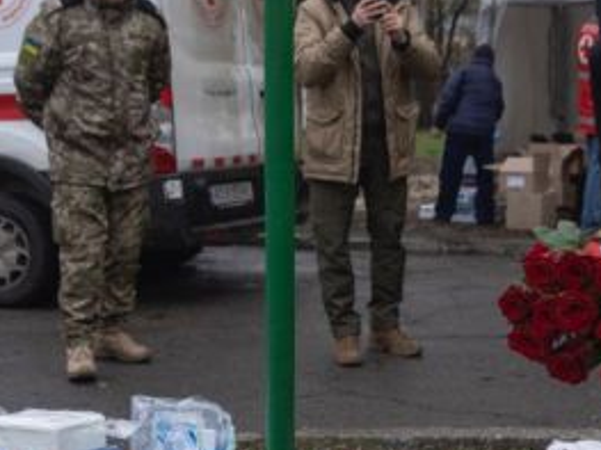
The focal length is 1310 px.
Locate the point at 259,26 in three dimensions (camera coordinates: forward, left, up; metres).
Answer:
(8.71, 0.26, 1.28)

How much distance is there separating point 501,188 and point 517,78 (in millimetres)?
1765

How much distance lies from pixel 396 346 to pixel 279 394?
3.15 meters

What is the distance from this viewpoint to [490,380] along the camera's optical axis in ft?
20.6

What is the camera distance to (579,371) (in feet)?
10.3

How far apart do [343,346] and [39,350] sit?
5.58 ft

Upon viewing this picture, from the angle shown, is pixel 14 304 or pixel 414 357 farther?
pixel 14 304

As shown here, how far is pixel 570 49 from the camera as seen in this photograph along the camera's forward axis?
51.3 ft

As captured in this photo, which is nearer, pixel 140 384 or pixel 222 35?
pixel 140 384

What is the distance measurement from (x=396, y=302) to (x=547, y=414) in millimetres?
1298

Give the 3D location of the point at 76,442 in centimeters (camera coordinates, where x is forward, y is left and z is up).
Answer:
(377, 64, -62)

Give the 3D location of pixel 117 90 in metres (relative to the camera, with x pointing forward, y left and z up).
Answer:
(6.20, 0.84, 0.61)

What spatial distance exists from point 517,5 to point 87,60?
8835mm

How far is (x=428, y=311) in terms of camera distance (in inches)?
329

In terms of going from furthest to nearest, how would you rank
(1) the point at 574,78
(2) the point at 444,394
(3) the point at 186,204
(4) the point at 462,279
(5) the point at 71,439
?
(1) the point at 574,78, (4) the point at 462,279, (3) the point at 186,204, (2) the point at 444,394, (5) the point at 71,439

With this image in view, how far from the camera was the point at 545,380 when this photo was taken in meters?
6.25

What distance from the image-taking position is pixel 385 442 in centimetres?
476

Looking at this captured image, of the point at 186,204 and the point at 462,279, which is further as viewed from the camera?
the point at 462,279

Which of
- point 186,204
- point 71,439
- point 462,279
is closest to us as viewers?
point 71,439

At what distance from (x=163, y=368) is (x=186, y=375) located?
186 mm

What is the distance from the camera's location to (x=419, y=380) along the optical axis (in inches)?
246

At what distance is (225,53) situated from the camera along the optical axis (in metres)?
8.32

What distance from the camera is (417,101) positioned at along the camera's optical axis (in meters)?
6.57
